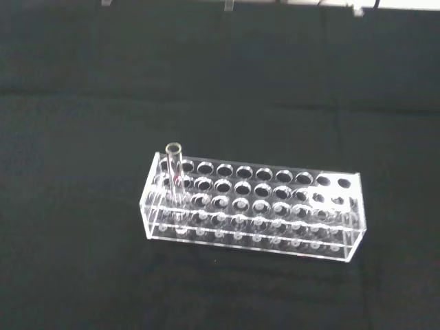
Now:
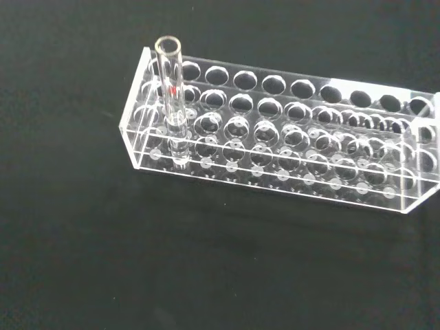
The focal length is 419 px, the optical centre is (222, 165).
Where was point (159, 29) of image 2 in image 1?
[163, 141]
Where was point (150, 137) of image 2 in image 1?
[160, 210]
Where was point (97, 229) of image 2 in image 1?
[121, 284]
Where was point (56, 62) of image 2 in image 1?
[89, 167]
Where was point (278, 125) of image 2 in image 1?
[250, 201]
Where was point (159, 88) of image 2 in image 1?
[166, 179]
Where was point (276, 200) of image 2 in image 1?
[253, 257]
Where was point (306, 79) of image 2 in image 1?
[267, 168]
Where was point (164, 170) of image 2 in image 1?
[170, 237]
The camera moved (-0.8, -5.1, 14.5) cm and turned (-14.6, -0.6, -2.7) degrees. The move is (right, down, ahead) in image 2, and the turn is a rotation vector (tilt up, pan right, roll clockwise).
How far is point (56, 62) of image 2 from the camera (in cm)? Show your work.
In image 1: (89, 167)
Lens distortion: small
Corrected for the turn = (89, 167) rotated by (14.6, 0.6, 2.7) degrees = (92, 52)
Disparity in x = 92 − 56 = 36 px
Pixels from centre = 92 − 222 = -130 px
Depth = (focal length × move right − pixels from centre × move ahead) ÷ disparity = (419 × (-0.8) − (-130) × 14.5) ÷ 36 = (-335.2 − (-1885)) ÷ 36 = 1549.8 ÷ 36 = 43.0 cm
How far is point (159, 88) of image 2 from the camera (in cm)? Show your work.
In image 1: (166, 179)
Lens distortion: small
Corrected for the turn = (166, 179) rotated by (14.6, 0.6, 2.7) degrees = (171, 68)
Disparity in y = 68 − 88 = -20 px
Pixels from centre = 68 − 165 = -97 px
Depth = (focal length × move down − pixels from centre × move ahead) ÷ disparity = (419 × (-5.1) − (-97) × 14.5) ÷ (-20) = (-2136.9 − (-1406.5)) ÷ (-20) = -730.4 ÷ (-20) = 36.5 cm
